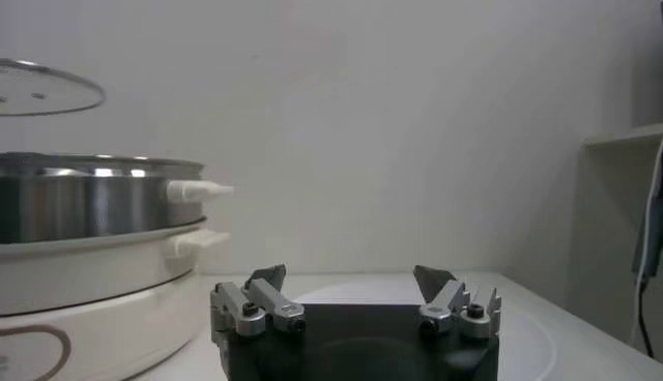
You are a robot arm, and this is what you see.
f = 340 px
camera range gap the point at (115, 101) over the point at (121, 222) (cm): 38.3
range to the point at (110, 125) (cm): 70.5
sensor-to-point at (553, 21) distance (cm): 70.9
